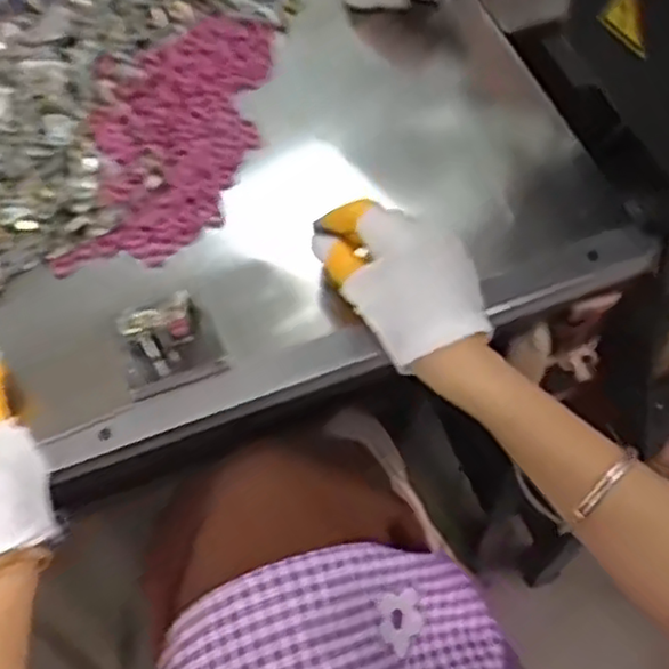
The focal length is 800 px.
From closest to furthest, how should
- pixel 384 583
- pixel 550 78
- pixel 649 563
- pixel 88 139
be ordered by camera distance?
pixel 649 563, pixel 384 583, pixel 88 139, pixel 550 78

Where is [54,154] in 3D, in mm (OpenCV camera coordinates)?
(-190, -122, 547)

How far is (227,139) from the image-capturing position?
1.884ft

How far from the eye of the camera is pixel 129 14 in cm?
61.0

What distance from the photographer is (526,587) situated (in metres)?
1.138

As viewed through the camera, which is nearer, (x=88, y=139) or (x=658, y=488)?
(x=658, y=488)

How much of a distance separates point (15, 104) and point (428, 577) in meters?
0.426

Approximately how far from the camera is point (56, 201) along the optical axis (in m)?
0.530

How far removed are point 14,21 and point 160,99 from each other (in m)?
0.132

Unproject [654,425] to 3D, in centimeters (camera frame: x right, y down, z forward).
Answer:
(26.9, 7.6, 67.3)

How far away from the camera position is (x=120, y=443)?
48.8 centimetres

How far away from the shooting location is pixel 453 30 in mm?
651

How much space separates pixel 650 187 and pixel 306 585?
1.237 feet

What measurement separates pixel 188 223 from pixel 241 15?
211mm

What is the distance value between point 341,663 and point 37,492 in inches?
7.55

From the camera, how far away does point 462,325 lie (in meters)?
0.471

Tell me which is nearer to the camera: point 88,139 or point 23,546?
point 23,546

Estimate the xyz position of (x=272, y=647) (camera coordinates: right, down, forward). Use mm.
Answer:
(-32, 163, 426)

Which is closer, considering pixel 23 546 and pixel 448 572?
pixel 23 546

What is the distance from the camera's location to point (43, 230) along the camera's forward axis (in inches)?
21.24

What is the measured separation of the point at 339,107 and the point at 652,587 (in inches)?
17.01

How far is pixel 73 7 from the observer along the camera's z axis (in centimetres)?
60.5

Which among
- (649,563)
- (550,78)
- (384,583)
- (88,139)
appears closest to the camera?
(649,563)
